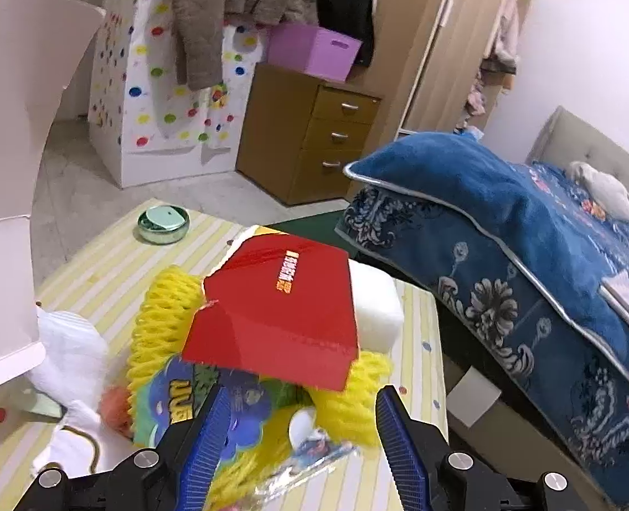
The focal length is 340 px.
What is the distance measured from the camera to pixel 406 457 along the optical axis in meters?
0.08

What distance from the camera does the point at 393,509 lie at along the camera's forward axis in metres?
0.20

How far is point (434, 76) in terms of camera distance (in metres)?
1.42

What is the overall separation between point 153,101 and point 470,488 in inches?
60.14

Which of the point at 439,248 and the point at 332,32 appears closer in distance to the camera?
the point at 439,248

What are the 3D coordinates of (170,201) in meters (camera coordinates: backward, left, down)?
(-1.349, 0.600, -0.245)

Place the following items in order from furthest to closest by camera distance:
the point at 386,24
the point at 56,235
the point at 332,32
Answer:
the point at 386,24, the point at 332,32, the point at 56,235

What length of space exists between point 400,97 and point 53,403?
1609 millimetres

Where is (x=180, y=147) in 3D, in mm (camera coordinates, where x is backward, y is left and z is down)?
(-1434, 600, -513)

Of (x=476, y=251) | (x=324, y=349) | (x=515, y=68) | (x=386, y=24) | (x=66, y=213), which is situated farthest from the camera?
(x=515, y=68)

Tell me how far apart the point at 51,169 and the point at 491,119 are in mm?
2862

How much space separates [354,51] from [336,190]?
703 mm

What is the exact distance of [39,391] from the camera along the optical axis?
0.18m

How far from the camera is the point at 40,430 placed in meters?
0.17

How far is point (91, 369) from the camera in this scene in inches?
8.39

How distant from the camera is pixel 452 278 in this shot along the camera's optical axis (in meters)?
0.54

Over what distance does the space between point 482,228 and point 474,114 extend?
6.410 feet

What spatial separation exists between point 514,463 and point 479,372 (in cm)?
23.1

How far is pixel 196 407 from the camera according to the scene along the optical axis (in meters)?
0.13

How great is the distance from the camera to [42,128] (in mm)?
118

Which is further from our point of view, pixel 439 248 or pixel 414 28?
pixel 414 28

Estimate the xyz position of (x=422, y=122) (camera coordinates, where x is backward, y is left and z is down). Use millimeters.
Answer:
(-1591, -542, -693)
